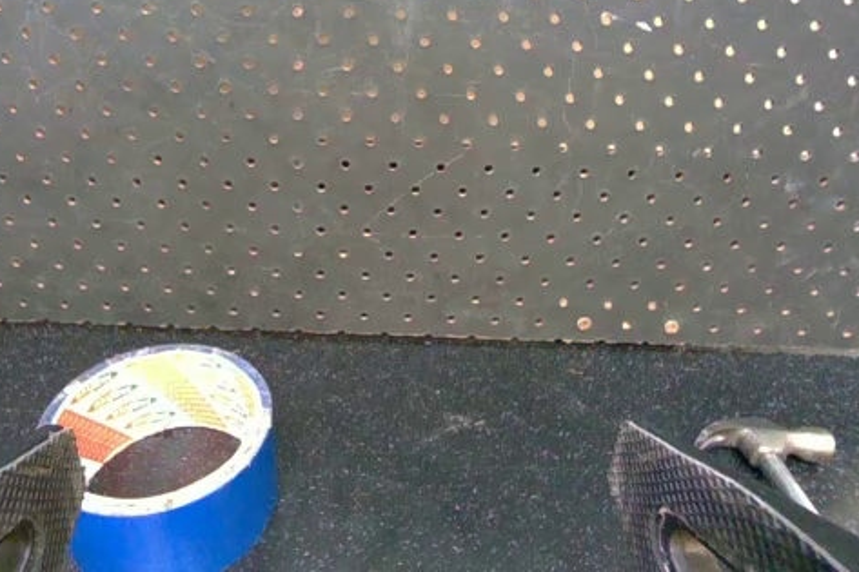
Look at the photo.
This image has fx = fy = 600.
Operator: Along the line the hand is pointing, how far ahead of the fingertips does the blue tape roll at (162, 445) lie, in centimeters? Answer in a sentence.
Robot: The fingertips would come level with the blue tape roll at (162, 445) after a forward move of 13.2 centimeters.
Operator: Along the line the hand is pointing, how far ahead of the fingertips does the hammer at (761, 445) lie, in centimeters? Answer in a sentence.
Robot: The fingertips would come level with the hammer at (761, 445) after a forward move of 12.4 centimeters.
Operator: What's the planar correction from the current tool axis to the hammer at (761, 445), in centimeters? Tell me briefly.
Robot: Move 18.5 centimeters to the right and 13.1 centimeters down.
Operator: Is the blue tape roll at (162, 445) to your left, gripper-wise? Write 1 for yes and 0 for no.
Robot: 1
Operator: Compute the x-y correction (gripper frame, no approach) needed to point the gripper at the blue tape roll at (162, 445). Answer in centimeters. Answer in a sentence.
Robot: It's 9.2 centimeters to the left and 14.4 centimeters down in the gripper's frame.
